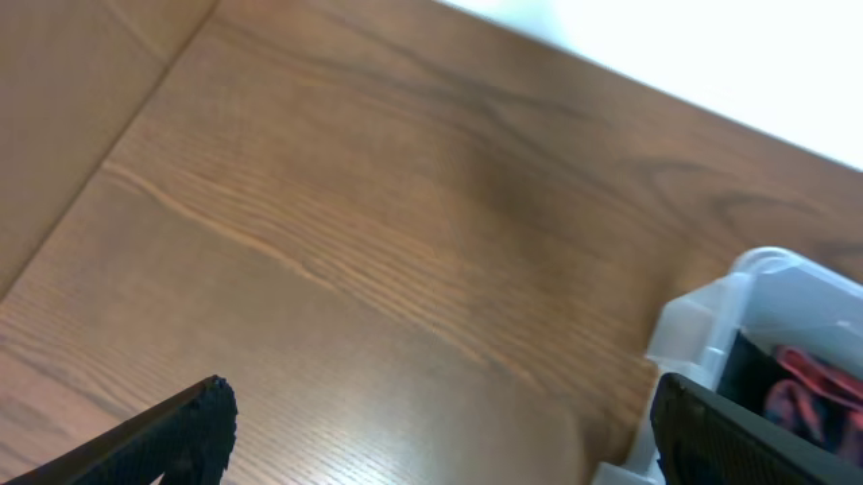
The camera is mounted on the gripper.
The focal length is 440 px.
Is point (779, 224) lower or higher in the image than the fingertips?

higher

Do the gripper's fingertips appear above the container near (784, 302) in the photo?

nope

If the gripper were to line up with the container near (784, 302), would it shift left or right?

right

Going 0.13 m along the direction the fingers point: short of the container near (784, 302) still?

yep

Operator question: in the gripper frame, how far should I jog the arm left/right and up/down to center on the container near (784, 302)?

right by 0.272 m and down by 0.118 m

